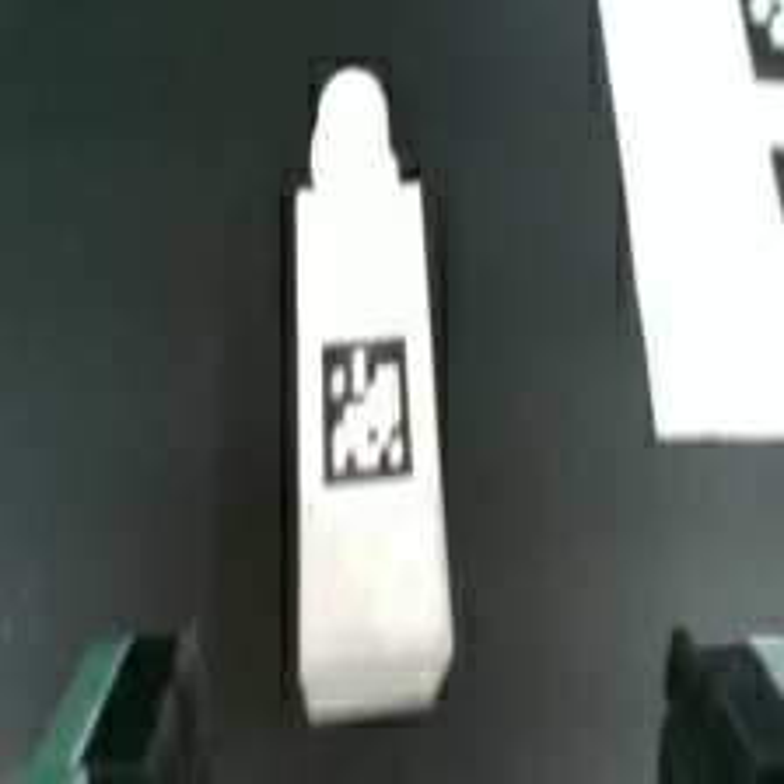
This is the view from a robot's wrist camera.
Say the depth of the white leg at pixel x=372, y=404. [cm] No need to be exact. Approximately 12 cm.
Please work out how wide the white leg at pixel x=372, y=404 is. [cm] No need to be exact. Maybe 3 cm.
